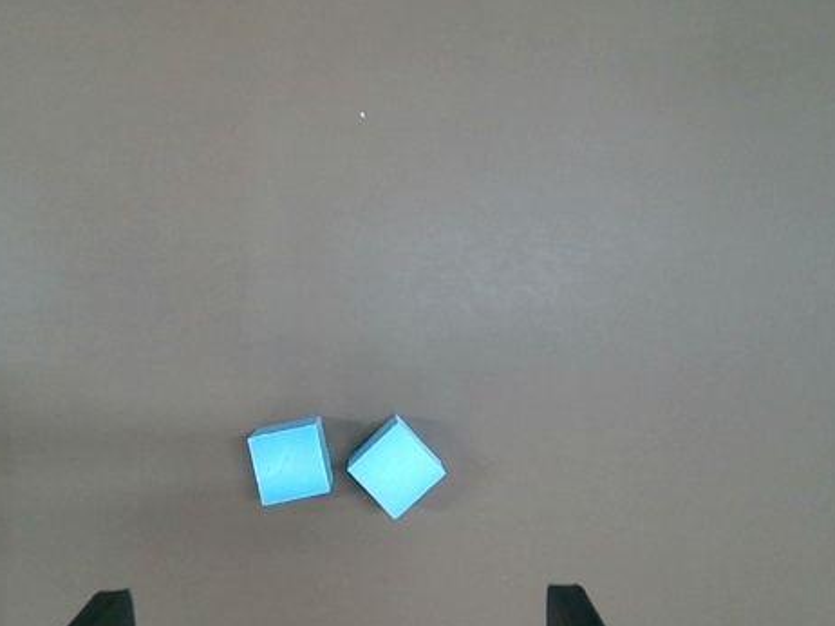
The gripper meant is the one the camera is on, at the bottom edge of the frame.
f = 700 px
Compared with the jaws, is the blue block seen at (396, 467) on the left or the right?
The answer is right.
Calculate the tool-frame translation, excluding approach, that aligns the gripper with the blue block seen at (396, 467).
The gripper should go 0.023 metres to the right and 0.096 metres down.
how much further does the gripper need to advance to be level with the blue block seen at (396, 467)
0.431 metres more.
